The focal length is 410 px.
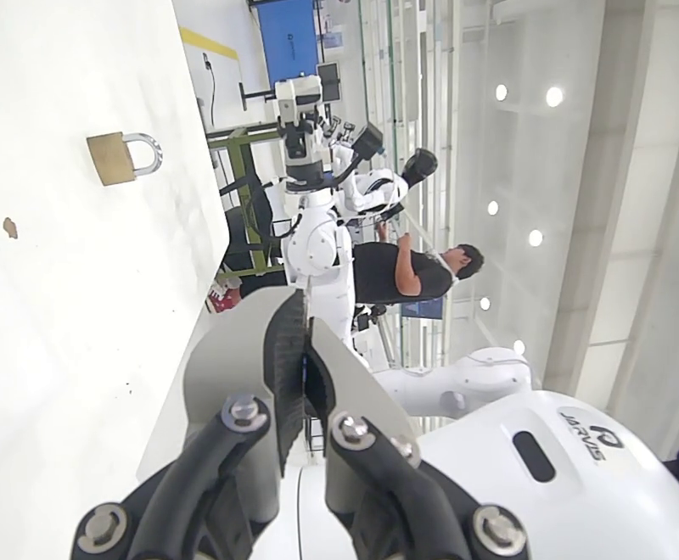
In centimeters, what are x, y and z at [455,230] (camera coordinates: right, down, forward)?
(163.1, -69.3, 595.5)

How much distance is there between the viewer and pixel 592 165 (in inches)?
150.84

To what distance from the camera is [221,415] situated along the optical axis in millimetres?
83

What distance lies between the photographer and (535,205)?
182.69 inches

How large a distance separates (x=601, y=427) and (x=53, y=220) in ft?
1.86

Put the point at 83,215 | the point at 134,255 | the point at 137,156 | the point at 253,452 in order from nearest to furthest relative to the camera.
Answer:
the point at 253,452
the point at 83,215
the point at 134,255
the point at 137,156

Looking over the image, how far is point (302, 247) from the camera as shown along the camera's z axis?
0.63 metres

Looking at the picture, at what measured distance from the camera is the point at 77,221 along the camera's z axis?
33.2cm

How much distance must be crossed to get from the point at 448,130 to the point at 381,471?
19.228 ft

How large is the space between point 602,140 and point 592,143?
11.4 cm

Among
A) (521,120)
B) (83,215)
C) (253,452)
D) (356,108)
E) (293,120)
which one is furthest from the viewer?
(356,108)

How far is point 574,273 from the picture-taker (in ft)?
13.83

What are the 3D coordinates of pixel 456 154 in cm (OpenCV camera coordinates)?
(150.8, -162.7, 554.3)

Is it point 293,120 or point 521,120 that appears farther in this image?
point 521,120

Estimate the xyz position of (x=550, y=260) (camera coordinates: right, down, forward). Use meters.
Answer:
(2.253, -0.200, 4.496)

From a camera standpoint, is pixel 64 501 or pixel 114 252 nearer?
pixel 64 501

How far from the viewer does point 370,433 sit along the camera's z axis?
0.282ft

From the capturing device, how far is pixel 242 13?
4.93 meters

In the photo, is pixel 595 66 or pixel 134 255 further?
pixel 595 66

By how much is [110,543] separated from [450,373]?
678mm

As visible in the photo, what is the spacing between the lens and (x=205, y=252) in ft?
2.21

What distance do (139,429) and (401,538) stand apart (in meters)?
0.39

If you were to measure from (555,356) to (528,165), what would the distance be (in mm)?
2139
